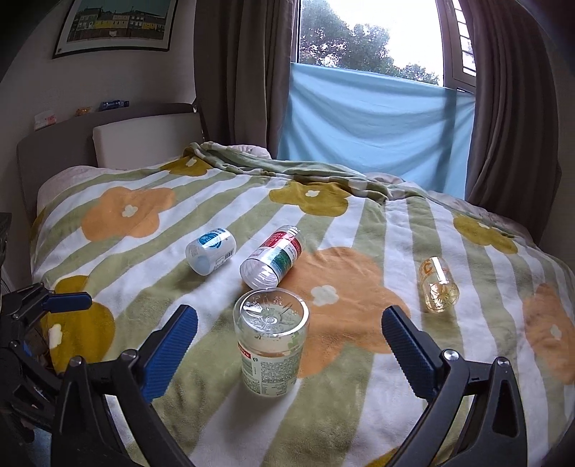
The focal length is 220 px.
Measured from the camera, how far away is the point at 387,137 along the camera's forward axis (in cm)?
96.4

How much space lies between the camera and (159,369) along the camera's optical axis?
0.218 ft

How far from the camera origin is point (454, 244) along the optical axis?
0.417 metres

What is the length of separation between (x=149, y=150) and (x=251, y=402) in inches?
42.67

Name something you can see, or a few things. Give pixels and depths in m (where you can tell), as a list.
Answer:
- red-labelled cup (273, 257): 0.316 m
- white blue-labelled cup (211, 250): 0.334 m
- small amber glass (437, 285)

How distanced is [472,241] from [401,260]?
0.803ft

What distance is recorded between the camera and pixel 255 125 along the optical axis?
1.002 metres

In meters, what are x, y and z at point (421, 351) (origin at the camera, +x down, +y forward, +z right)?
(0.042, 0.068, 0.053)

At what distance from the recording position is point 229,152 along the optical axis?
839 mm

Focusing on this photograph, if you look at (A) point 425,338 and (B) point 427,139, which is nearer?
(A) point 425,338

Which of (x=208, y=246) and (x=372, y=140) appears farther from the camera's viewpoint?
(x=372, y=140)

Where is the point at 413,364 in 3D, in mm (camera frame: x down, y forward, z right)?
(49, 71, 52)

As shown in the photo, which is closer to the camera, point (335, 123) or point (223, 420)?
point (223, 420)

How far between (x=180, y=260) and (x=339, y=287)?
289mm

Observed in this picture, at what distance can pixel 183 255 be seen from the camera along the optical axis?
15.45 inches

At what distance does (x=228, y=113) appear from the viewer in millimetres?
1026

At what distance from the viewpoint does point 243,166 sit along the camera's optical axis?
0.837 m

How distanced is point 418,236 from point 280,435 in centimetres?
48.5
